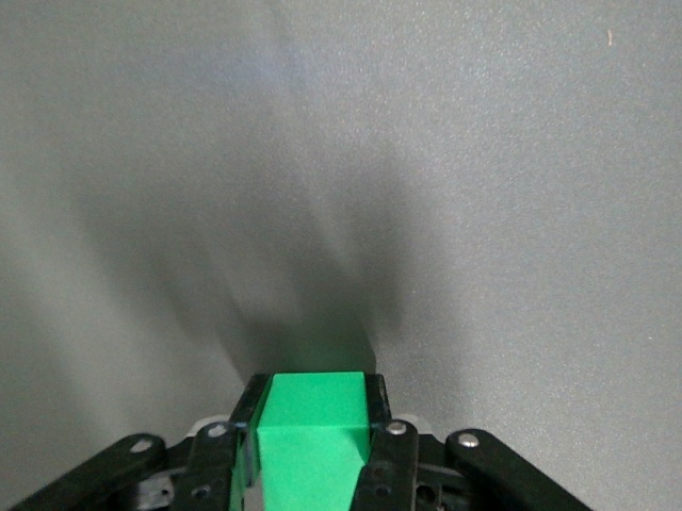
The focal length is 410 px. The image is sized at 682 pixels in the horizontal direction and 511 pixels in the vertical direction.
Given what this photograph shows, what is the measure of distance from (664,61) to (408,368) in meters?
0.132

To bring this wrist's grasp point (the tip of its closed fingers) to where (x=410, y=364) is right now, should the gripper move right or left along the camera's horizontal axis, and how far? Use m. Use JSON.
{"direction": "right", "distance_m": 0.036}

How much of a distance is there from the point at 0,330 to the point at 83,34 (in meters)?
0.118

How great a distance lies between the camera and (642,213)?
0.460ft

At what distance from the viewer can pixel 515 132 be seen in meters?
0.137

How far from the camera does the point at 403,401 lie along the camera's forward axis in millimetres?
161

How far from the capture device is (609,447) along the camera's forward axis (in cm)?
16.0

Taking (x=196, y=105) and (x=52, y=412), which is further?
(x=52, y=412)

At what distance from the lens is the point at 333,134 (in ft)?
0.460

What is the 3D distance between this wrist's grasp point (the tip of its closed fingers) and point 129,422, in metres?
0.079

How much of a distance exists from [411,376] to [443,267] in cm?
4.4

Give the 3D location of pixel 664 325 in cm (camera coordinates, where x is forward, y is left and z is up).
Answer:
(14.8, -11.6, -2.4)

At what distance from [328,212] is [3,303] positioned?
0.439ft

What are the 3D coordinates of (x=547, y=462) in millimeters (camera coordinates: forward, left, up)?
(163, -81, -81)

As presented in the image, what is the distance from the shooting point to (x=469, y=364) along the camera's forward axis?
156 mm

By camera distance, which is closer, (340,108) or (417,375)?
(340,108)

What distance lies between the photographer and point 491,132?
0.137 metres

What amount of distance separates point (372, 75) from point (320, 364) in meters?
0.106

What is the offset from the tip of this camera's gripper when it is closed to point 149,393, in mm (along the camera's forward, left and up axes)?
(2, 69, 8)

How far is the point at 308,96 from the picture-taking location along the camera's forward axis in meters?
0.138

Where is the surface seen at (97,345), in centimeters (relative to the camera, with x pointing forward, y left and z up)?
(16.3, 9.8, -3.4)

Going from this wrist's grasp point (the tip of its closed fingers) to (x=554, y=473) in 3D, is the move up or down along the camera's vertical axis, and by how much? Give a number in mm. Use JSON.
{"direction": "down", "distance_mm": 23}

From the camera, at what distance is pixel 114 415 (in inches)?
6.69

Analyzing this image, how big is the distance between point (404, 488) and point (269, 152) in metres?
0.109

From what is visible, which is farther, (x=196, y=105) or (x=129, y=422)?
(x=129, y=422)
